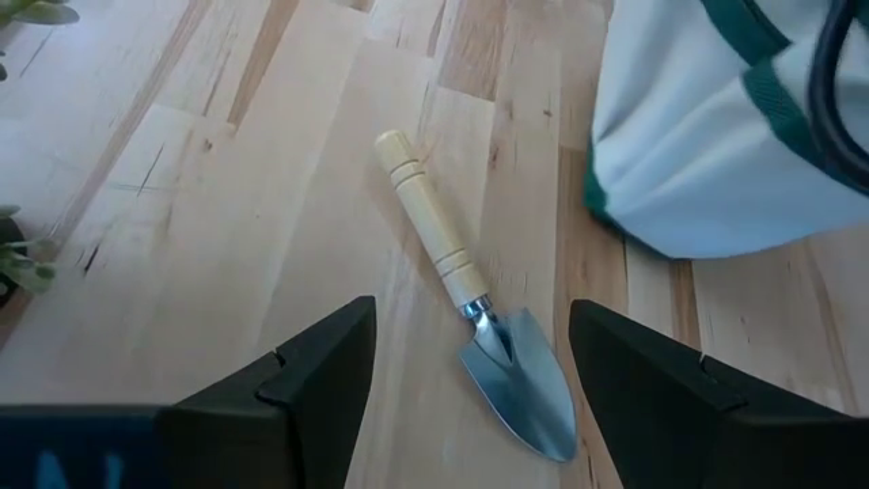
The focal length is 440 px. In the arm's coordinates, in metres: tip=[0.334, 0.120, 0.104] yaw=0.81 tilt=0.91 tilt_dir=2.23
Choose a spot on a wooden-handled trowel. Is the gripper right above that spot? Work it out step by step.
Wooden-handled trowel: at (508, 357)
Spot straight below the gripper: (418, 405)
Gap right in the image ≈ 0.041 m
Gap up in the image ≈ 0.021 m
Image right, in the arm's axes = (cos(yaw), sin(yaw)) = (cos(0.81), sin(0.81)) = (0.689, 0.724)
Image up, in the arm's axes = (-sin(yaw), cos(yaw)) = (-0.724, 0.689)
Move = gap right · image right + gap up · image up = 0.041 · (0.689, 0.724) + 0.021 · (-0.724, 0.689) = (0.013, 0.044) m
Target = tip + move = (0.334, 0.120) + (0.013, 0.044) = (0.347, 0.164) m
Length of the move = √(0.013² + 0.044²) = 0.046 m
Lined up (within 0.02 m)? 0.046 ≥ 0.02, so no
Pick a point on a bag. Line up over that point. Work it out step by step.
Bag: at (713, 181)
Spot straight below the gripper: (418, 405)
Gap right in the image ≈ 0.114 m
Gap up in the image ≈ 0.081 m
Image right, in the arm's axes = (cos(yaw), sin(yaw)) = (cos(0.81), sin(0.81)) = (0.689, 0.724)
Image up, in the arm's axes = (-sin(yaw), cos(yaw)) = (-0.724, 0.689)
Move = gap right · image right + gap up · image up = 0.114 · (0.689, 0.724) + 0.081 · (-0.724, 0.689) = (0.020, 0.138) m
Target = tip + move = (0.334, 0.120) + (0.020, 0.138) = (0.354, 0.258) m
Length of the move = √(0.020² + 0.138²) = 0.139 m
Lined up to begin with (within 0.02 m)? 0.139 ≥ 0.02, so no
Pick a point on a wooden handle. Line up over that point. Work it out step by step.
Wooden handle: at (399, 162)
Spot straight below the gripper: (418, 405)
Gap right in the image ≈ -0.017 m
Gap up in the image ≈ 0.107 m
Image right, in the arm's axes = (cos(yaw), sin(yaw)) = (cos(0.81), sin(0.81)) = (0.689, 0.724)
Image up, in the arm's axes = (-sin(yaw), cos(yaw)) = (-0.724, 0.689)
Move = gap right · image right + gap up · image up = -0.017 · (0.689, 0.724) + 0.107 · (-0.724, 0.689) = (-0.089, 0.061) m
Target = tip + move = (0.334, 0.120) + (-0.089, 0.061) = (0.245, 0.181) m
Length of the move = √((-0.089)² + 0.061²) = 0.108 m
Lined up to begin with (within 0.02 m)? 0.108 ≥ 0.02, so no
